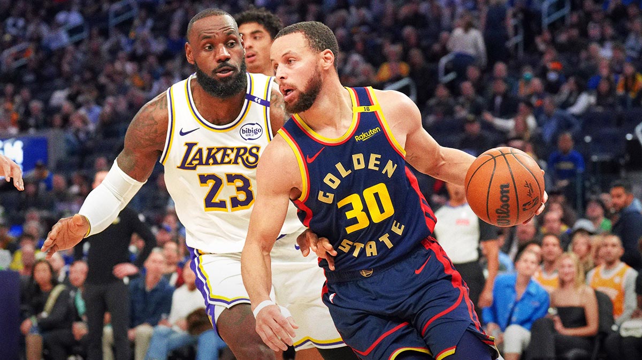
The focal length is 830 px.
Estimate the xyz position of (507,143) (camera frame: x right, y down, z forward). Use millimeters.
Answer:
(2467, -488, 11016)

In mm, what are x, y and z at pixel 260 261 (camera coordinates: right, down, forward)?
(-256, 345, 3506)

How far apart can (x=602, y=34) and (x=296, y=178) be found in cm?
1165

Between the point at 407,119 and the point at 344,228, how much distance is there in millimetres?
592

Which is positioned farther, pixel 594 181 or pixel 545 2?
pixel 545 2

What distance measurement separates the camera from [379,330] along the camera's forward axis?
11.8ft

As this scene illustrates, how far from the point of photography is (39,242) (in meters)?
13.1

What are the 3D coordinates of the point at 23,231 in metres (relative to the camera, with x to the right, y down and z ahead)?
(-4.79, 0.83, 13.38)

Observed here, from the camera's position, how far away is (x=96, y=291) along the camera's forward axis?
329 inches

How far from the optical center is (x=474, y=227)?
786cm

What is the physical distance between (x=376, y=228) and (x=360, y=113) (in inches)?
20.5

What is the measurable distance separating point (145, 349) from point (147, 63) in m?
11.4

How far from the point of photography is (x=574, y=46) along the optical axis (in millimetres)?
13883

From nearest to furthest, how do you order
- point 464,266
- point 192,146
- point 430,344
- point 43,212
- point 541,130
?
point 430,344, point 192,146, point 464,266, point 541,130, point 43,212

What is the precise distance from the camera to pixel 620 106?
12039mm

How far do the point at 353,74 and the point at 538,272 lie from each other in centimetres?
726

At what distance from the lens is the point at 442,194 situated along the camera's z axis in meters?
11.1

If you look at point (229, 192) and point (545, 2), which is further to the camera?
point (545, 2)

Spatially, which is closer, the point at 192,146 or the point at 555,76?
the point at 192,146

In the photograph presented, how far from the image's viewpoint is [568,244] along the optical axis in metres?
8.83

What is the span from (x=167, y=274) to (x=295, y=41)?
6357 millimetres

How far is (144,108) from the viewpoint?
4457 millimetres

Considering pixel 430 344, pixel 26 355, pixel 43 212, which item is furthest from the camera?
pixel 43 212
